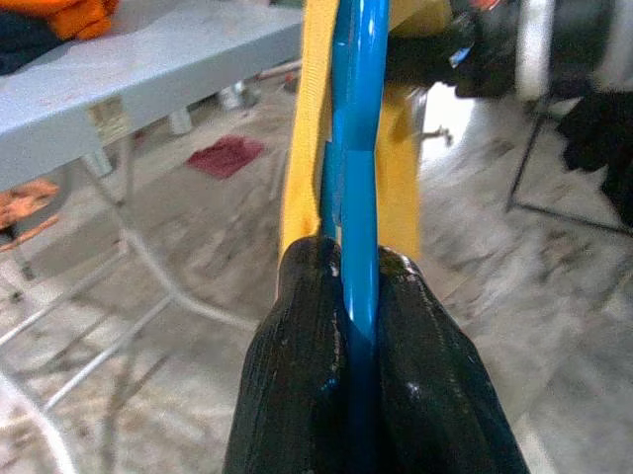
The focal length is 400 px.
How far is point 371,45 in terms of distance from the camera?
3.23 inches

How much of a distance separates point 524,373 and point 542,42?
924 millimetres

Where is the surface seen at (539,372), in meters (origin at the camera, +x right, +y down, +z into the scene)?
(0.514, 0.325, 0.953)

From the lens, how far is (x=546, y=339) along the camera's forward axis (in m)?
1.023

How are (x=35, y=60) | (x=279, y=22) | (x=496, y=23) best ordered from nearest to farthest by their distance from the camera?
1. (x=496, y=23)
2. (x=35, y=60)
3. (x=279, y=22)

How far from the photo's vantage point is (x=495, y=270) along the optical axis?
1.205 m

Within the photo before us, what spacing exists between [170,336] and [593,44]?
1012 millimetres

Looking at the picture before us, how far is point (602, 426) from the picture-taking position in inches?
34.22

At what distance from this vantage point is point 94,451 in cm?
80.9

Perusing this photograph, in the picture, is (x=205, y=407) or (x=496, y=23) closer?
(x=496, y=23)

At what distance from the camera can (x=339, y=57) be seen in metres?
0.107

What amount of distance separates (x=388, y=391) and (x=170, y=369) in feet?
3.254

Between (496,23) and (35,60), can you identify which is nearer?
(496,23)

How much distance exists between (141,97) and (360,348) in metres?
0.374

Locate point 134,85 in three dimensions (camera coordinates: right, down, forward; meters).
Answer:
(-0.168, -0.134, 0.358)

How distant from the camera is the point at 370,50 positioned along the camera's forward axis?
0.082m

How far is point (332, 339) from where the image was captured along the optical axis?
6.3 cm

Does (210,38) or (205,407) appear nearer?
(210,38)

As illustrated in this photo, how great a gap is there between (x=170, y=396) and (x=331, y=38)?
3.115 ft

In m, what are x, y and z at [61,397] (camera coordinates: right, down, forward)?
(-0.493, 0.307, 0.761)

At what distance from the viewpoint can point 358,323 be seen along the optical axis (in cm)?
7.0

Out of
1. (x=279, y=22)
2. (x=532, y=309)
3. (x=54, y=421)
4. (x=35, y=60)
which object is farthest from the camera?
(x=532, y=309)

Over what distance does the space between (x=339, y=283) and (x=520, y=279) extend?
1248mm
